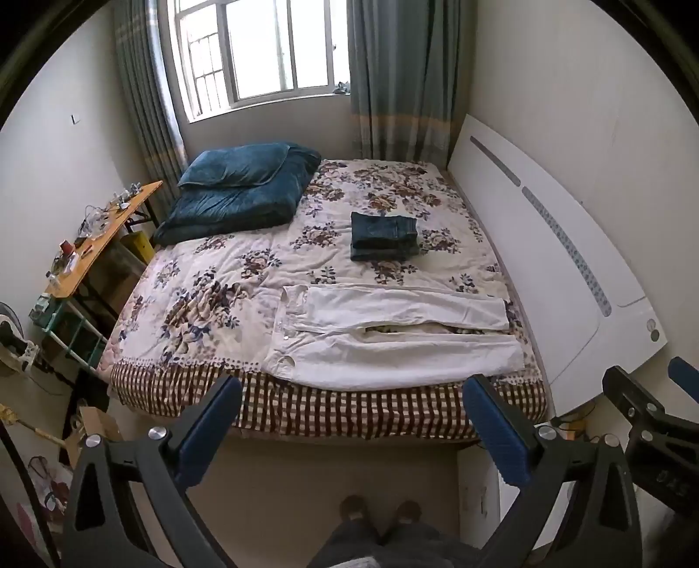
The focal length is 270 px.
Q: Where in the image do you see the bed, and how far from the camera (in centimeters)? If it isn't there, say "not visible".
A: (305, 406), 70 cm
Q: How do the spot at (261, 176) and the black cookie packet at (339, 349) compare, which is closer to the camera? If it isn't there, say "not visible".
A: not visible
